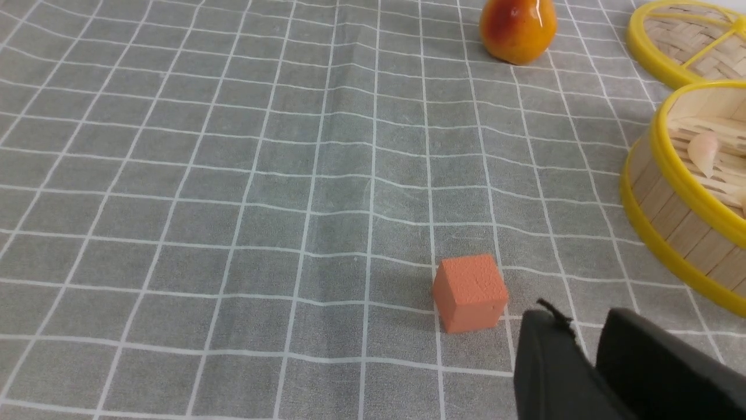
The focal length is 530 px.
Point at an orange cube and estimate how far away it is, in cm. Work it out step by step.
Position in the image: (470, 292)
Opposite edges: (464, 256), (475, 330)
Apparent size = √((475 − 464)² + (330 − 256)²) = 75 px
Real size ≈ 4.8 cm
Distance = focal length × real size ÷ apparent size = 530 × 4.8 ÷ 75 = 33.9 cm
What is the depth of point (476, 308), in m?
0.327
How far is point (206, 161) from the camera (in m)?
0.422
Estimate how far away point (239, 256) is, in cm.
36.4
